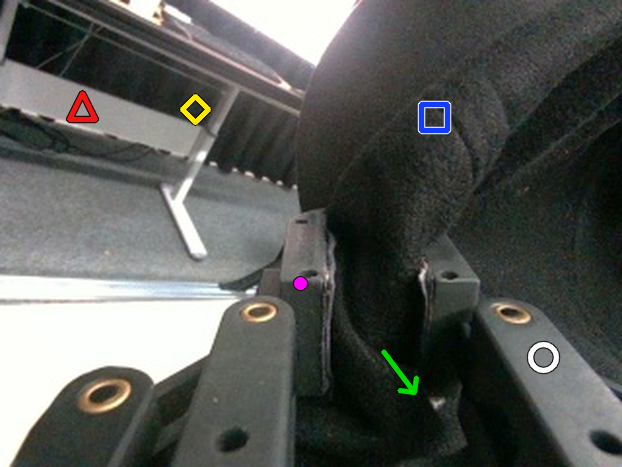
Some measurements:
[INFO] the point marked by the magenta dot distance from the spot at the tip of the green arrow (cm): 3.1
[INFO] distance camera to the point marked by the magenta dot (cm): 7.9
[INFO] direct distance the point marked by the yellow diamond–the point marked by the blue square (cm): 208.8
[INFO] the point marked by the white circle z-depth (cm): 6.1
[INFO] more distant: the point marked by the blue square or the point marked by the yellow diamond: point marked by the yellow diamond
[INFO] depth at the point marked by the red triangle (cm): 146.3
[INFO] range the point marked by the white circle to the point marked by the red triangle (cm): 168.7
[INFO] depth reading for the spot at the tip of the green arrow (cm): 8.2
